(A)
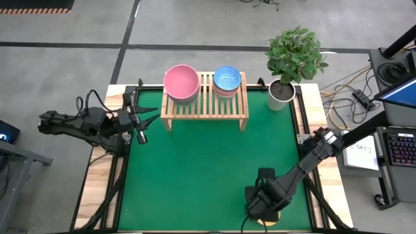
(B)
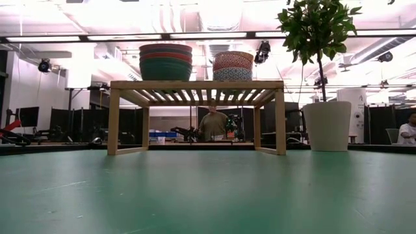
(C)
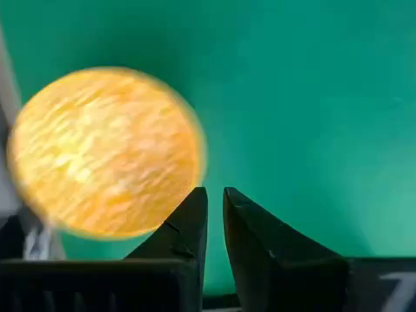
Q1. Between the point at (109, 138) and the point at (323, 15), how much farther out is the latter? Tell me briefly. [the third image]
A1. Roughly 0.040 m.

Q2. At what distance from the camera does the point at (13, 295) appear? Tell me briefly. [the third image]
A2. The camera is 0.033 m from the point at (13, 295).

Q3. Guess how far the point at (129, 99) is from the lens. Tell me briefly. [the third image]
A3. Roughly 0.159 m from the viewpoint.

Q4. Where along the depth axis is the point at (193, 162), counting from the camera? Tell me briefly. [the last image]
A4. It's about 0.181 m away.

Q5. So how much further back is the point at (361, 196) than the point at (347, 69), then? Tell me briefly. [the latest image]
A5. About 0.053 m further away.

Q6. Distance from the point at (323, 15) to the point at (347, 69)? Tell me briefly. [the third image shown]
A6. About 0.046 m apart.

